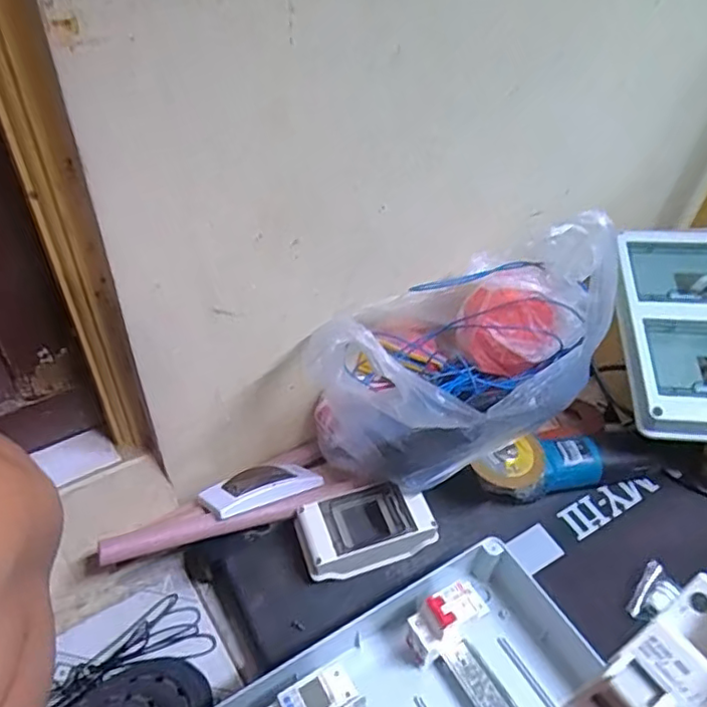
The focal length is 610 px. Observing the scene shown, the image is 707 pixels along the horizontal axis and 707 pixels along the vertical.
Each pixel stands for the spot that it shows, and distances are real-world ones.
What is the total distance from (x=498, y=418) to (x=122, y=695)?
46.9 centimetres

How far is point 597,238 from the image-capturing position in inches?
26.18

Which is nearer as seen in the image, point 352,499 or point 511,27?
point 511,27

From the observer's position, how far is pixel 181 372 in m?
0.630

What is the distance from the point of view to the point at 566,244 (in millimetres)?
684

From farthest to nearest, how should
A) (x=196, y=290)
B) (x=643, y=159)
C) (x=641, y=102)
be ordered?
(x=643, y=159) → (x=641, y=102) → (x=196, y=290)

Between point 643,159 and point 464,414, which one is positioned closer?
point 464,414

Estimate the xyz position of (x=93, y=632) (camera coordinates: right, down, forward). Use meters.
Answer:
(-0.307, 0.329, 0.717)

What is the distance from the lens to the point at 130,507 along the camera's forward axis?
0.691 metres

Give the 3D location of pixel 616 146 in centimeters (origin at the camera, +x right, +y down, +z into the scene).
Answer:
(36.0, -28.4, 83.0)

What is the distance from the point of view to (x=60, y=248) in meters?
0.491

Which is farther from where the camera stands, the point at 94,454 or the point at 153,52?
the point at 94,454

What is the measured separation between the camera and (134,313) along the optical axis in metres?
0.553

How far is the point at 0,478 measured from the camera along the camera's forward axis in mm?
296

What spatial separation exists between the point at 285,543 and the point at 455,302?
0.356 meters

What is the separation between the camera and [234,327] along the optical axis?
2.015ft

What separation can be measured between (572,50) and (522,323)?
0.297m

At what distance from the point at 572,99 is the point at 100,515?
0.714 metres

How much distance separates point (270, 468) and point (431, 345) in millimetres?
250

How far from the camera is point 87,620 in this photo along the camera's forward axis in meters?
0.718

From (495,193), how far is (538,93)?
0.379 ft

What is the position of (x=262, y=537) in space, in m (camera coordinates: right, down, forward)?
(-0.108, 0.218, 0.719)

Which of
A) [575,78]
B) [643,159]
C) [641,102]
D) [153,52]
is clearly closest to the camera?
[153,52]
